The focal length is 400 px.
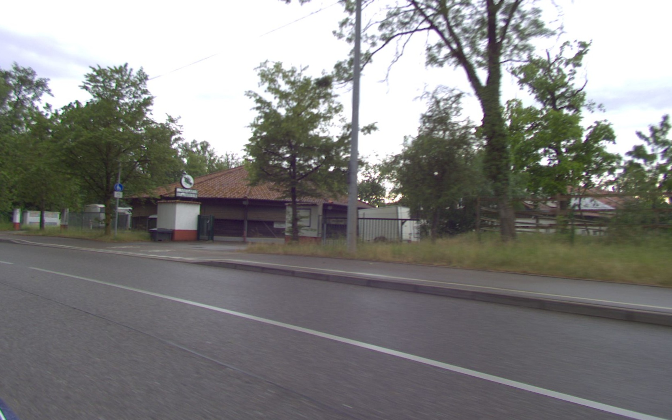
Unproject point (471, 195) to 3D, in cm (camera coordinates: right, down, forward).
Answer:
(472, -49, 1440)

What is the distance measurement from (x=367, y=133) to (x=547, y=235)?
7.14 metres

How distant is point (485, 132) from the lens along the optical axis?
12873 millimetres

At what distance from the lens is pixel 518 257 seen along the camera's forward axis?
978 cm

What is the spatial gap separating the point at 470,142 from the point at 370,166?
4097 millimetres

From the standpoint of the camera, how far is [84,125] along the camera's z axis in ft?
69.3

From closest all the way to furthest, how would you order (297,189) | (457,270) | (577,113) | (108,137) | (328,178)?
(457,270)
(328,178)
(297,189)
(108,137)
(577,113)

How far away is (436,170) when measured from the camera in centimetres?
1424

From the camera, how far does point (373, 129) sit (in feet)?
48.9

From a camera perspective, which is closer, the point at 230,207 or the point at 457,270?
the point at 457,270

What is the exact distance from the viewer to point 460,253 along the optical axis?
10904mm

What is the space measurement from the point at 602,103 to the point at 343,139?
28.8m

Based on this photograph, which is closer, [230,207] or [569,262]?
[569,262]

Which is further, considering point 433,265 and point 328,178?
point 328,178

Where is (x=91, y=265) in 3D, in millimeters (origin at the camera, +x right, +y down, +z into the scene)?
(-6641, 1473, 10675)

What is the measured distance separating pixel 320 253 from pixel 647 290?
320 inches

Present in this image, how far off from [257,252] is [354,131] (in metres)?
5.60

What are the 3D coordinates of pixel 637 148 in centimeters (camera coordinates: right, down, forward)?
(1273, -251, 1775)

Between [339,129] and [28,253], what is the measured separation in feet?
40.1

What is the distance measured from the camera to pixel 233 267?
10.2 metres

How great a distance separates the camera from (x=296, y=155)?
51.0 feet

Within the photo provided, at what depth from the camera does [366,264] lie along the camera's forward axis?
402 inches

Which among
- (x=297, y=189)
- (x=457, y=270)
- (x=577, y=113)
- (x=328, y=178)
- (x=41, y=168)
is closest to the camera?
(x=457, y=270)
